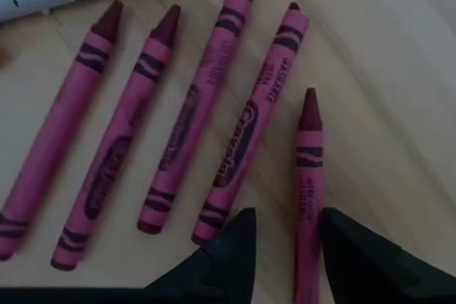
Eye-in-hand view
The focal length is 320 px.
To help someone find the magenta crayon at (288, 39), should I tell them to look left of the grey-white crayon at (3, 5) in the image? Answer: no
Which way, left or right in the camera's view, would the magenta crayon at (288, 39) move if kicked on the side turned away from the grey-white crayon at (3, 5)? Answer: left
